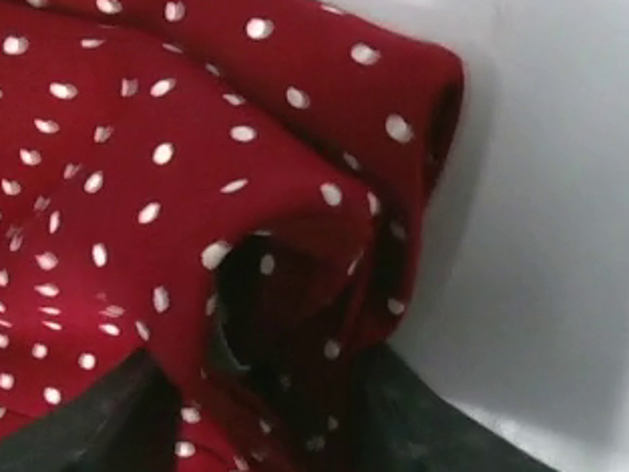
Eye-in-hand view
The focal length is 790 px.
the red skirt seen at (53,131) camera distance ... 142 mm.
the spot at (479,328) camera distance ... 136 mm.
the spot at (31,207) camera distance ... 150 mm.
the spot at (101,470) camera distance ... 86 mm.
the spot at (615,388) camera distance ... 128 mm.
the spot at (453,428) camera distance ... 95 mm.
